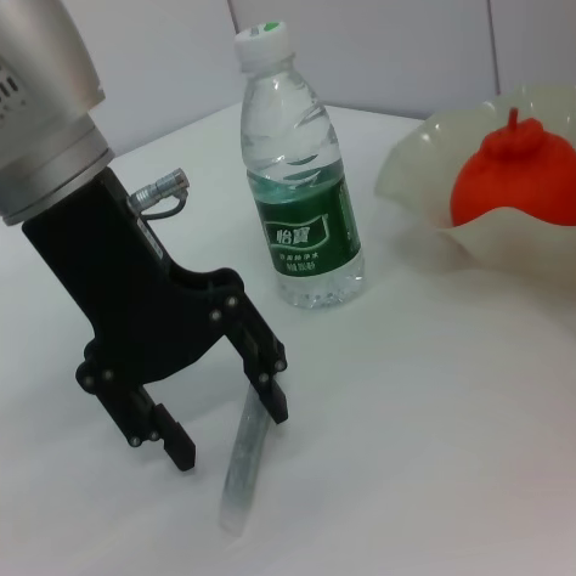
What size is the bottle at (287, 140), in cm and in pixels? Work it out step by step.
Real span ≈ 17.7 cm
Edges: (259, 26), (329, 306)
Span in pixels = √((329 - 259)² + (306 - 26)²) = 289 px
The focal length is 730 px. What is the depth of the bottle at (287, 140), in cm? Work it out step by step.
Distance = focal length × real span / span in pixels = 730 × 17.7 / 289 = 44.7 cm
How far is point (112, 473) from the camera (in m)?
0.40
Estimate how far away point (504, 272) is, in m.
0.46
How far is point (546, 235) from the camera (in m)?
0.40
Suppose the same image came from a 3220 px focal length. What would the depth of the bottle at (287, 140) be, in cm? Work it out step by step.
Distance = focal length × real span / span in pixels = 3220 × 17.7 / 289 = 197.2 cm
